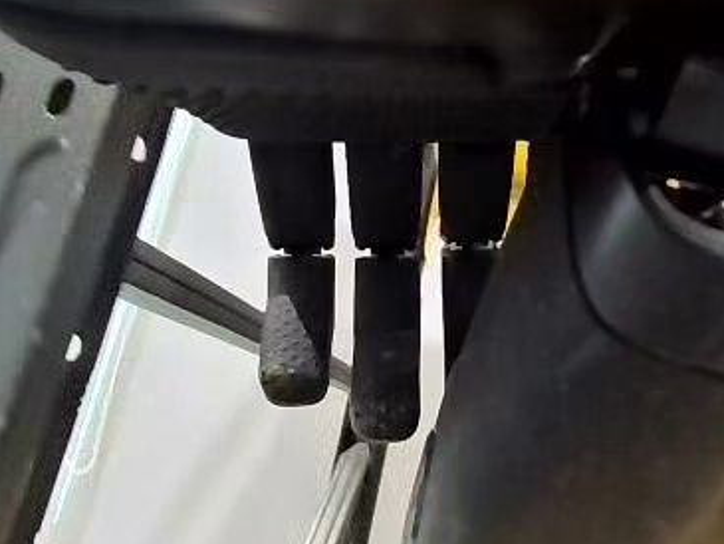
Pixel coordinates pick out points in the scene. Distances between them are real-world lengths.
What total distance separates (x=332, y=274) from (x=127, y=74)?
86mm

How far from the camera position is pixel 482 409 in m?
0.074

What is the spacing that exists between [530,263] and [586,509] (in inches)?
1.22

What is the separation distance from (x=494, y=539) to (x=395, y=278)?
0.235ft

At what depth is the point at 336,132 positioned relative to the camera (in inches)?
3.27

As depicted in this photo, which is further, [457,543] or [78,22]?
[457,543]

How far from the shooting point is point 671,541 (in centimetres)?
7.0

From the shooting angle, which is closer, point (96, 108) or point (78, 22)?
point (78, 22)

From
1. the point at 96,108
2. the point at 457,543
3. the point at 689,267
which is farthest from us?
the point at 96,108

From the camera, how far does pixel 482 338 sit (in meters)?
0.073

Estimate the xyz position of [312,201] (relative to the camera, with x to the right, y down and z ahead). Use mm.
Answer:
(-11, -16, 135)

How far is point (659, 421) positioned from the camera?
0.199 ft

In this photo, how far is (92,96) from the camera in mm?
174

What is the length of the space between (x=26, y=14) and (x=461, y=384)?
0.198 ft

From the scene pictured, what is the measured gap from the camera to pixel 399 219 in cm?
13.6

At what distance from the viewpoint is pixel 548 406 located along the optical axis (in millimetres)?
66

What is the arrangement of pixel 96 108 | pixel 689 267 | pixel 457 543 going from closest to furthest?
pixel 689 267
pixel 457 543
pixel 96 108

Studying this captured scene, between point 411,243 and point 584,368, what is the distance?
0.270 ft

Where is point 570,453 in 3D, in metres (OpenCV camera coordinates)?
(0.024, 0.021, 0.067)

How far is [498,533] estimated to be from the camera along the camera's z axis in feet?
0.255

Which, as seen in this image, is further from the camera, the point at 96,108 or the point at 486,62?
the point at 96,108

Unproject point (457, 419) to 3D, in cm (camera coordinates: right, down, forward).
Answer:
(1.3, 1.9, 7.8)
